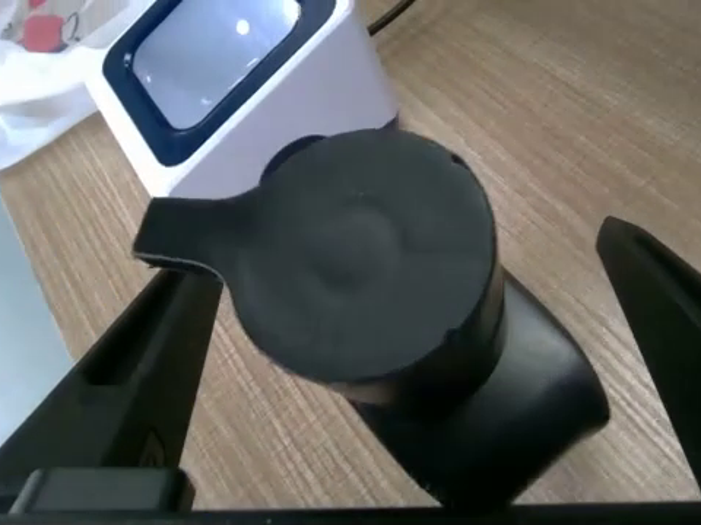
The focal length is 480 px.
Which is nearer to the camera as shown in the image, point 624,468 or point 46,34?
point 624,468

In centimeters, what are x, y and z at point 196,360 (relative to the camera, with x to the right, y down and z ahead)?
(-3.2, 2.1, 10.2)

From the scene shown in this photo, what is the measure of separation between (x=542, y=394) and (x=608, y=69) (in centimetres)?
19.2

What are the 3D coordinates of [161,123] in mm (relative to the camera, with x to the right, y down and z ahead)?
(-73, -54, 188)

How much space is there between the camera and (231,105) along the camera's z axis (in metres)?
0.175

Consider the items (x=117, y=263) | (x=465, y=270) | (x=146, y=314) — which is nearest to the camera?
(x=465, y=270)

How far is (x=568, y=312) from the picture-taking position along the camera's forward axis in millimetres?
170

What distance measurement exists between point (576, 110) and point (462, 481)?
18.3 cm

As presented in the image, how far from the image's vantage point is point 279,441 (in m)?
0.186

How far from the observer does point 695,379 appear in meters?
0.081

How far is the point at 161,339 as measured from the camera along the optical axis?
0.088 metres

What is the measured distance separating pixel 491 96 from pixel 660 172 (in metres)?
0.079

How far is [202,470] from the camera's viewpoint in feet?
0.627

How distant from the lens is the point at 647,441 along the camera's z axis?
0.148 meters

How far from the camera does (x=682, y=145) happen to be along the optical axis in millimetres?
182

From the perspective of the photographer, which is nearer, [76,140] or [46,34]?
[76,140]

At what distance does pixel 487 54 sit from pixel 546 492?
192mm

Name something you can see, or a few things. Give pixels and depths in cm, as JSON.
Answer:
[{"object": "bottle", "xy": [362, 277], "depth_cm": 4.8}, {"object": "flip cap", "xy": [200, 232], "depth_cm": 5.9}]
